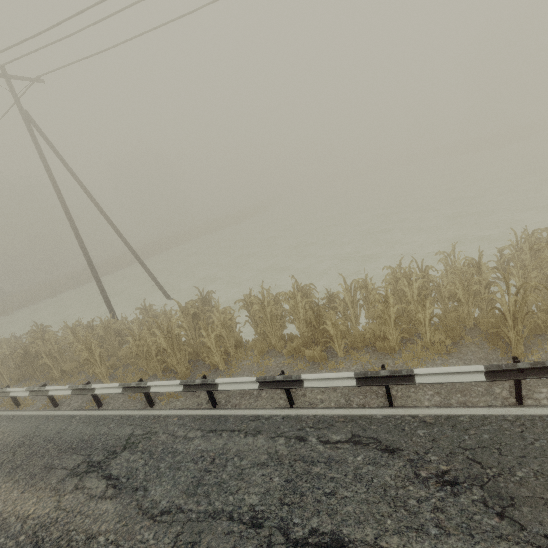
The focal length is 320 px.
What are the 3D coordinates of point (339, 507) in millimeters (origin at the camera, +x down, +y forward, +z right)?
(3227, 4339, 896)

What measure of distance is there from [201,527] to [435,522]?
319cm

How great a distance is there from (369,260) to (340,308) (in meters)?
7.48

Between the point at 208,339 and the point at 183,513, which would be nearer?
the point at 183,513

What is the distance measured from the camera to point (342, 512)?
4261 mm

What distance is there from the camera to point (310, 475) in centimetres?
495

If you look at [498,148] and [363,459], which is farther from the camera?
[498,148]

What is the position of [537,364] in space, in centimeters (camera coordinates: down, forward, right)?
(137, 493, 396)

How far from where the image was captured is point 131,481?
5.76 m

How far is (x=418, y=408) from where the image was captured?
578cm

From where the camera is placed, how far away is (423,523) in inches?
153

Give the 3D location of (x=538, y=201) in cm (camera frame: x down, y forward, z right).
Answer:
(-400, 1863, 1473)

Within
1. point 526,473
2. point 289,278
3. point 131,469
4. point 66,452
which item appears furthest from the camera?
point 289,278

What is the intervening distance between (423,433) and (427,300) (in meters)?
3.09

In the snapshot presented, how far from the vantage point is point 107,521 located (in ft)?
16.6

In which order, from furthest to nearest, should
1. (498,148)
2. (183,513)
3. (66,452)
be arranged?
(498,148) → (66,452) → (183,513)

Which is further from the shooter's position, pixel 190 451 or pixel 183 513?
pixel 190 451

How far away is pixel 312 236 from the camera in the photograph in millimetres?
27514
